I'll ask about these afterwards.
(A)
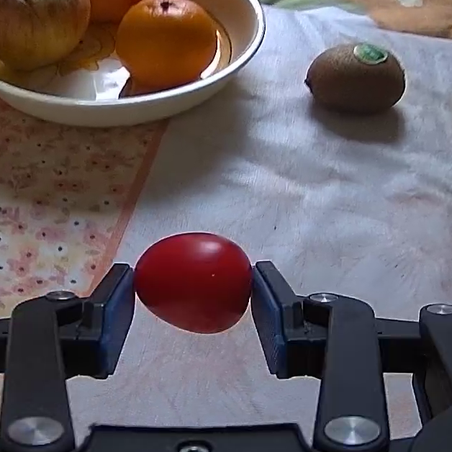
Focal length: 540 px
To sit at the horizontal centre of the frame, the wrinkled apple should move right.
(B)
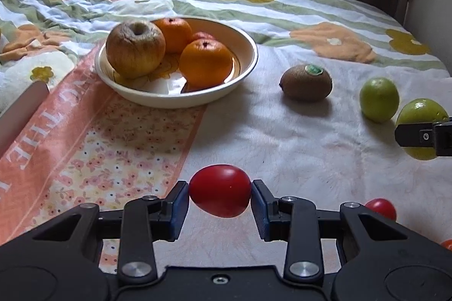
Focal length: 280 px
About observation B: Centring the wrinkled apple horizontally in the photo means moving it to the right.
